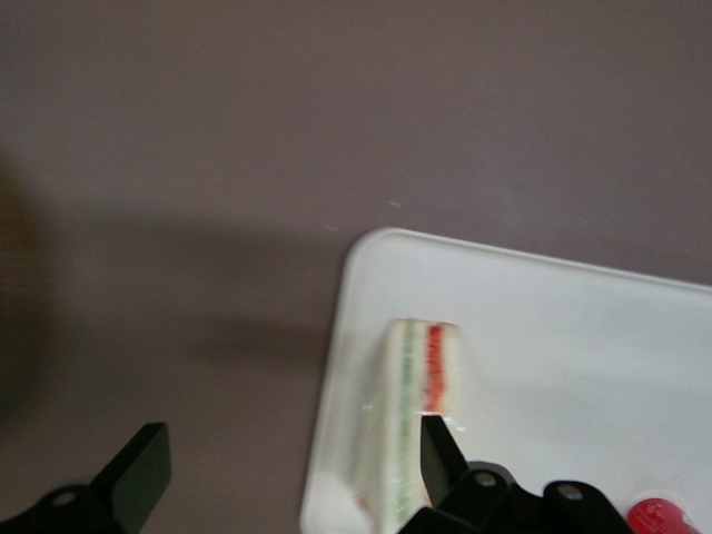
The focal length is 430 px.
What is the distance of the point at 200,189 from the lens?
0.32m

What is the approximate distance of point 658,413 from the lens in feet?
1.12

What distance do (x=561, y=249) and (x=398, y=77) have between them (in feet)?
0.58

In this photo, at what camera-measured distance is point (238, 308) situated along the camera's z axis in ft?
1.07

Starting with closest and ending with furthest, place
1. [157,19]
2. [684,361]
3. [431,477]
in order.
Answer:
[431,477]
[157,19]
[684,361]

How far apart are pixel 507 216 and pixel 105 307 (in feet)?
1.02

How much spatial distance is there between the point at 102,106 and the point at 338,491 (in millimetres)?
340

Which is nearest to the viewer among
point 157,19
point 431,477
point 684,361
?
point 431,477

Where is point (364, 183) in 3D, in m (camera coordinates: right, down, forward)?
(0.004, -0.066, 0.317)

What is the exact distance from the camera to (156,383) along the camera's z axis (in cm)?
33.2

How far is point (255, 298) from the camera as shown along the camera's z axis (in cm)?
32.6

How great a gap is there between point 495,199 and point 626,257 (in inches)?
4.38

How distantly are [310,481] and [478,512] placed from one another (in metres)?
0.28

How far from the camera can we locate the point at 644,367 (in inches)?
13.27

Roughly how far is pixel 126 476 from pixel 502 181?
291 mm

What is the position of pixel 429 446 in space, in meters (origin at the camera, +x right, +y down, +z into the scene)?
(0.022, 0.053, 0.131)

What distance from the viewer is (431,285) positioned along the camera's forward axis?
1.066 ft

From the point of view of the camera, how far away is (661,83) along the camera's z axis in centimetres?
31.2

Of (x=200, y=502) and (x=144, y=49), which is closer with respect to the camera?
(x=144, y=49)

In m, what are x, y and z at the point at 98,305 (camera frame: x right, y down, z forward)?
(-0.197, 0.025, 0.324)

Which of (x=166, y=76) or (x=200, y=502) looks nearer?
(x=166, y=76)

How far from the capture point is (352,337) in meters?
0.33
